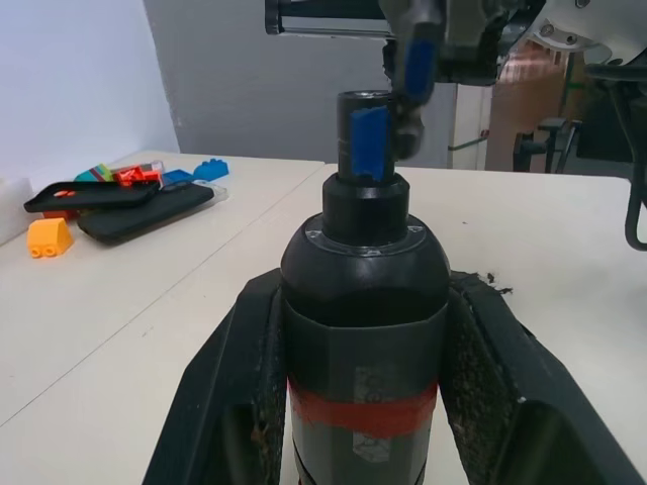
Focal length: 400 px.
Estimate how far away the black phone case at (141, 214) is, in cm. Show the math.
Real size ≈ 15.3 cm
Opposite edges: (87, 234), (211, 189)
Apparent size = √((211 − 87)² + (234 − 189)²) = 132 px
Distance = focal length × real size / apparent size = 400 × 15.3 / 132 = 46.4 cm
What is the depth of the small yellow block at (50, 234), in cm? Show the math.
Real size ≈ 4.2 cm
Opposite edges: (50, 219), (50, 256)
Apparent size = 256 − 219 = 37 px
Distance = focal length × real size / apparent size = 400 × 4.2 / 37 = 45.4 cm
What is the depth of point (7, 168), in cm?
53.9
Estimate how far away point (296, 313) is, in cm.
7.4
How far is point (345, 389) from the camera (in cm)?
7.5
